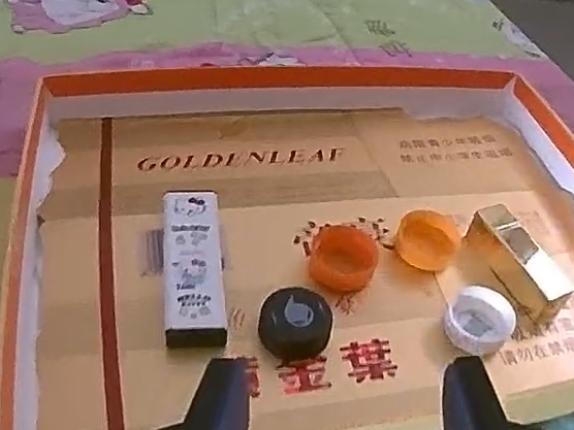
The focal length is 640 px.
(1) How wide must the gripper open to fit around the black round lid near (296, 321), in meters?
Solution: 0.029 m
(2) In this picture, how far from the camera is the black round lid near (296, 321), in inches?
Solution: 9.8 in
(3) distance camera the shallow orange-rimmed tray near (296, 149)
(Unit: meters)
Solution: 0.354 m
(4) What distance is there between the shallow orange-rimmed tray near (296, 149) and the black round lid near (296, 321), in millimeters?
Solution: 131 mm
